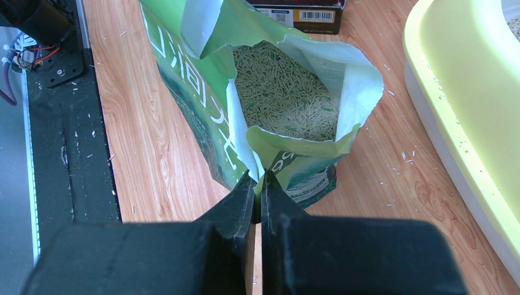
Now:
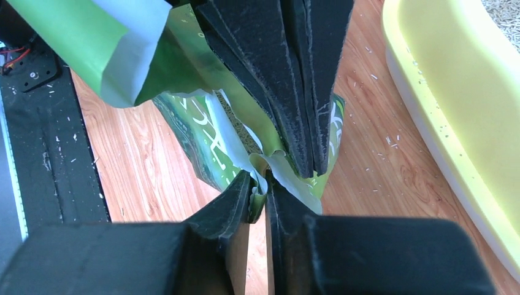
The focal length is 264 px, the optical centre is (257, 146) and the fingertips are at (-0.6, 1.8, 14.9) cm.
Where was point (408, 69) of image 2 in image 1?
[427, 84]
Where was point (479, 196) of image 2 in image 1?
[501, 214]
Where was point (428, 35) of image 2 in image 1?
[451, 54]
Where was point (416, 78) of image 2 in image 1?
[436, 94]
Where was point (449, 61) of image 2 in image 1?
[472, 78]
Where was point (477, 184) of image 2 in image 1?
[498, 201]
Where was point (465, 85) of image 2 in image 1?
[489, 101]
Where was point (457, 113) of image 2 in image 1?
[478, 129]
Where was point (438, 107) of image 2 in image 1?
[458, 122]
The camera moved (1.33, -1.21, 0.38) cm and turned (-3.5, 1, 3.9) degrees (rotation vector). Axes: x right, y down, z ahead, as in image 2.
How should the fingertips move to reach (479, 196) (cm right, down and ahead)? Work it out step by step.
In image 1: (501, 214)
Lens distortion: small
With the camera's turn undone = (501, 214) rotated by (3.5, -1, -3.9) degrees = (493, 180)
Shift in y = 180 − 196 = -16 px
Pixels from centre = 180 − 146 = 34 px
Depth = (focal length × move down − pixels from centre × move ahead) / shift = (264 × (-1.21) − 34 × 0.38) / (-16) = (-319.44 − 12.92) / (-16) = -332.36 / (-16) = 20.8 cm
Right of the camera ≈ 17.8 cm
Down from the camera ≈ 4.1 cm
Offset = (right, down, depth) − fingertips = (17.8, 4.1, 20.8) − (-0.6, 1.8, 14.9) = (18.4, 2.3, 5.9) cm
Between the fingers? no
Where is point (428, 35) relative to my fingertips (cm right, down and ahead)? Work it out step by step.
In image 1: (451, 54)
Lens distortion: small
With the camera's turn undone = (451, 54) rotated by (3.5, -1, -3.9) degrees = (441, 24)
Shift in x = 441 − 428 = 13 px
Pixels from centre = 441 − 257 = 184 px
Depth = (focal length × move right − pixels from centre × move ahead) / shift = (264 × 1.33 − 184 × 0.38) / 13 = (351.12 − 69.92) / 13 = 281.2 / 13 = 21.6 cm
Right of the camera ≈ 14.2 cm
Down from the camera ≈ -9.2 cm
Offset = (right, down, depth) − fingertips = (14.2, -9.2, 21.6) − (-0.6, 1.8, 14.9) = (14.8, -11.0, 6.7) cm
Between the fingers? no
